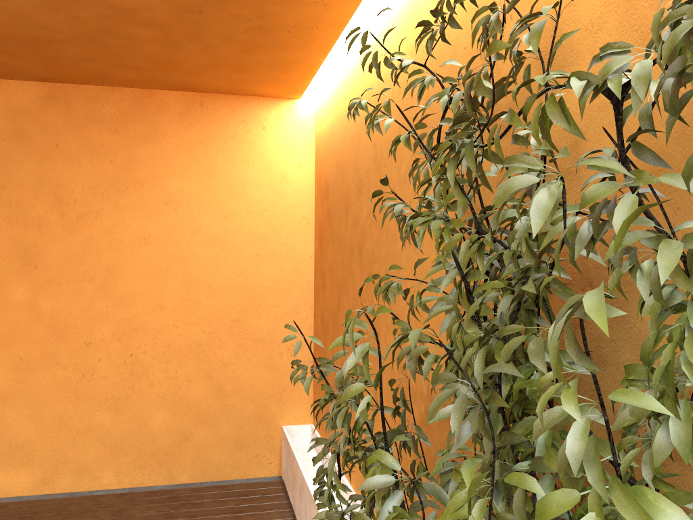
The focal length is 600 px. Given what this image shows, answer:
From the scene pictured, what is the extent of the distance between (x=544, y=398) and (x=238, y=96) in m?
4.36

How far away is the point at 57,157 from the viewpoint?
437 cm

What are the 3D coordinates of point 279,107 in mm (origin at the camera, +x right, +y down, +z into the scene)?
(-526, -1204, 4735)

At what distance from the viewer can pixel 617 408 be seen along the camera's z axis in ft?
4.17

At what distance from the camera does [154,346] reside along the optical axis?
4549 millimetres

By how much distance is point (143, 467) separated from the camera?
4.55 m

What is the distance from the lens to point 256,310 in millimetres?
4720

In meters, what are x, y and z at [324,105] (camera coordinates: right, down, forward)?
(-0.16, -1.14, 4.43)

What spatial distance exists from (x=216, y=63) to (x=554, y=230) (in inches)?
132

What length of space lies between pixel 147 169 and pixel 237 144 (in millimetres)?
706

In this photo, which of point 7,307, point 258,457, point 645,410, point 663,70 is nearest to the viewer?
point 663,70

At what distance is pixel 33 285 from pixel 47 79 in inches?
58.1

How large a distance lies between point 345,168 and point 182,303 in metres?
1.75

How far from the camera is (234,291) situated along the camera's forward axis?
4.68 metres

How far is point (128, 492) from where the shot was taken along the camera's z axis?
441cm

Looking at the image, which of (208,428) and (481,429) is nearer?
(481,429)

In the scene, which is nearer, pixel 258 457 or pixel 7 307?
pixel 7 307

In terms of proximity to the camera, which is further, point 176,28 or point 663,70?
point 176,28

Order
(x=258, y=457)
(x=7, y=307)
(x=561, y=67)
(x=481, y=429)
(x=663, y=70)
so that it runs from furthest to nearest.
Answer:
(x=258, y=457) → (x=7, y=307) → (x=561, y=67) → (x=481, y=429) → (x=663, y=70)

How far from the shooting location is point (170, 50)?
3624 mm

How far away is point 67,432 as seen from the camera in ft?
14.5

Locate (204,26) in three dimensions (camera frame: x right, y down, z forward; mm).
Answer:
(-764, -1256, 3233)

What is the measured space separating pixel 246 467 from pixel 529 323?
4.12 meters
